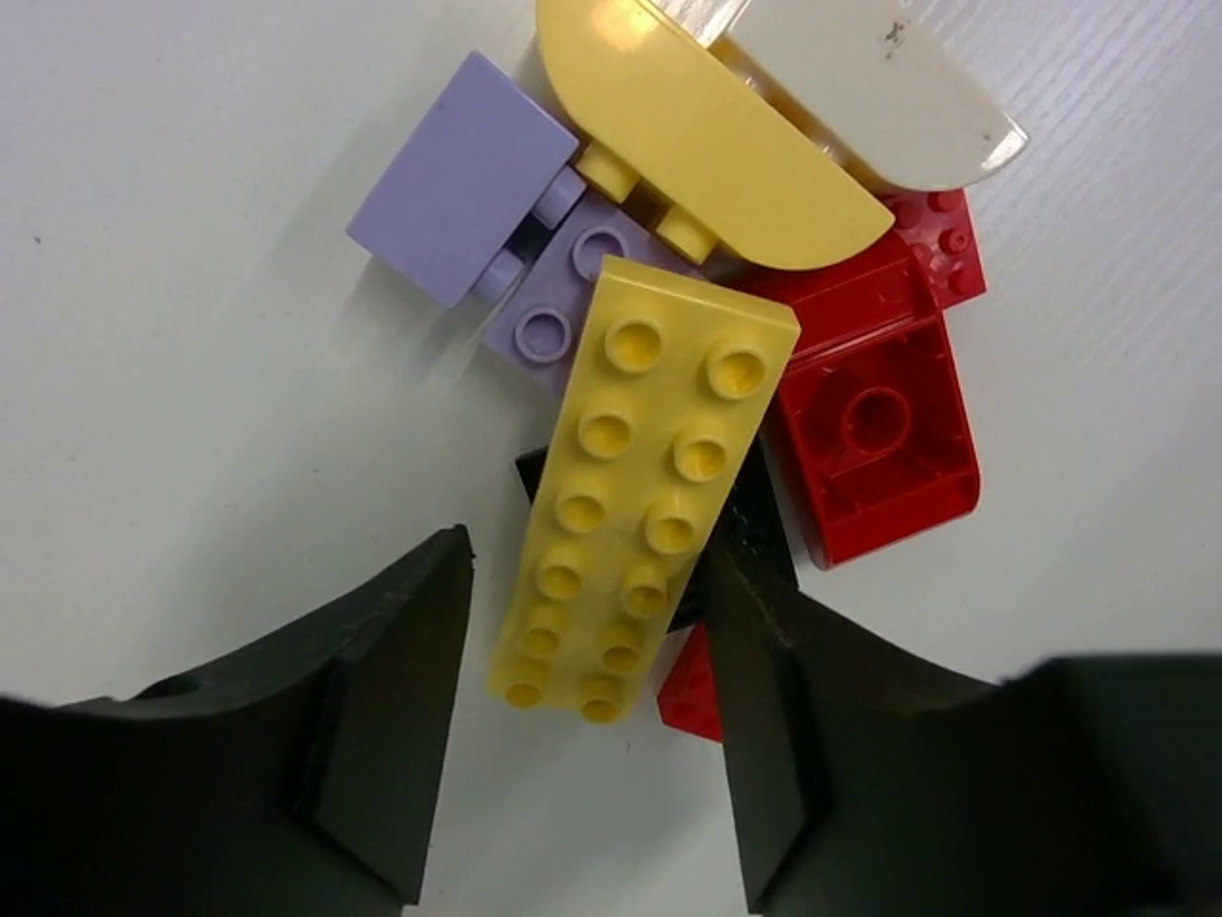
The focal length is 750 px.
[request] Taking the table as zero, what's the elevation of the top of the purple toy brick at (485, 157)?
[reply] 3.1 centimeters.
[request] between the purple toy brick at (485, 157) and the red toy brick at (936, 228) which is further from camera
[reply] The red toy brick.
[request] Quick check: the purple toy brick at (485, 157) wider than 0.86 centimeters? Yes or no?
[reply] Yes.
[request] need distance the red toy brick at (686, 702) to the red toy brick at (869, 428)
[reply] 7.1 centimeters.
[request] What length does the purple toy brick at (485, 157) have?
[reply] 3.1 centimeters.
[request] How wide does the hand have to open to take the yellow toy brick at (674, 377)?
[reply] 3.1 centimeters.
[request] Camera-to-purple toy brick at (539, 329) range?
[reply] 12.7 centimeters.
